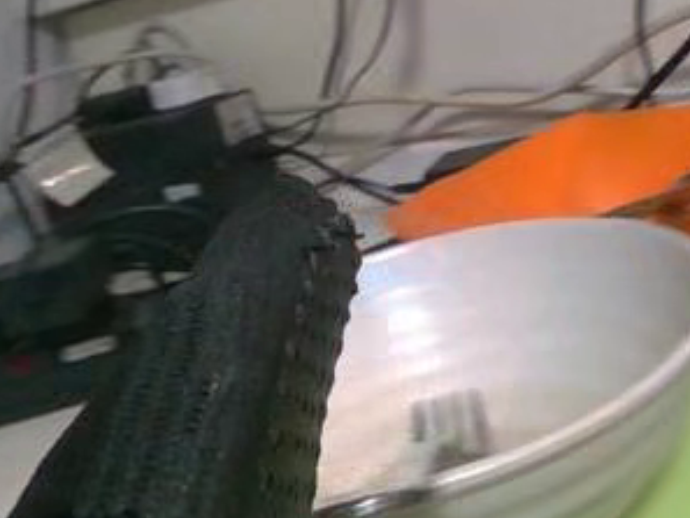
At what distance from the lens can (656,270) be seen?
0.848 ft

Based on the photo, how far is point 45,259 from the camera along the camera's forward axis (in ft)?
1.670

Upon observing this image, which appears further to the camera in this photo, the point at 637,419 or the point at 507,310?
the point at 507,310

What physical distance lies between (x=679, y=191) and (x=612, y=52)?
0.300m

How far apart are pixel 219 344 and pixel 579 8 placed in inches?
23.04

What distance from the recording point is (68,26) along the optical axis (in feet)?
2.775

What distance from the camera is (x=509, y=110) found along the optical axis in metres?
0.642

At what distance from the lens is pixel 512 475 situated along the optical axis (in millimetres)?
185

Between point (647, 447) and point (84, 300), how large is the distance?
367mm

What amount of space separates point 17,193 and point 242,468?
2.454 feet

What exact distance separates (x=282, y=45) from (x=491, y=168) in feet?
1.108

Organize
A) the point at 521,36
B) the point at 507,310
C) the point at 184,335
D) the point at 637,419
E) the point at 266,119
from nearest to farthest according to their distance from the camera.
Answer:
the point at 184,335 < the point at 637,419 < the point at 507,310 < the point at 521,36 < the point at 266,119

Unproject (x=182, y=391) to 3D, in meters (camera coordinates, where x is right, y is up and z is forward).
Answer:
(-0.011, -0.009, 0.069)

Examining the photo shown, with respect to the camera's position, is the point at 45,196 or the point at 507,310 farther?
the point at 45,196

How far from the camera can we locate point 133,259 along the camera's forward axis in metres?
0.593

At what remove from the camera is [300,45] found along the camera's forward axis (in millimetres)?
731

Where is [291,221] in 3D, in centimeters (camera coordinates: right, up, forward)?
(-0.5, 0.4, 9.2)

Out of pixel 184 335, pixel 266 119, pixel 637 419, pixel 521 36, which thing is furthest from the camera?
pixel 266 119

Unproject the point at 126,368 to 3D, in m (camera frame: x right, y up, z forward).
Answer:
(-0.016, -0.008, 0.073)

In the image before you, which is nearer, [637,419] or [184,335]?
[184,335]

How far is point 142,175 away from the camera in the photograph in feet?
2.239

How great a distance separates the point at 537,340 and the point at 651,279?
0.040m

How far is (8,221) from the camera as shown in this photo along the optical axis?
2.566ft
